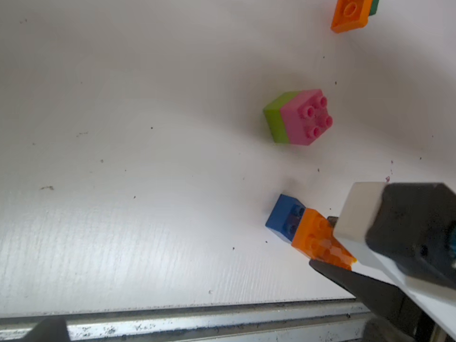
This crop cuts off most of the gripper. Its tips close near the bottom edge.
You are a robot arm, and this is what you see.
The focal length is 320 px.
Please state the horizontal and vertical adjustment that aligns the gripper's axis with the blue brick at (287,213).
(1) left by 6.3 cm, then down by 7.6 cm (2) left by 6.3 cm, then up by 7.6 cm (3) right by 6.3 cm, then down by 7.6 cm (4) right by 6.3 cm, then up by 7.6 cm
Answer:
3
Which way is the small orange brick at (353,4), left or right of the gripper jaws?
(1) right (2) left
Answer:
1
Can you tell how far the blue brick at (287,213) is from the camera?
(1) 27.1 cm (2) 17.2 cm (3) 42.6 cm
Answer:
1
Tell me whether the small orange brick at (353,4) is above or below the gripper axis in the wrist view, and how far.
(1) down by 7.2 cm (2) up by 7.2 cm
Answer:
2
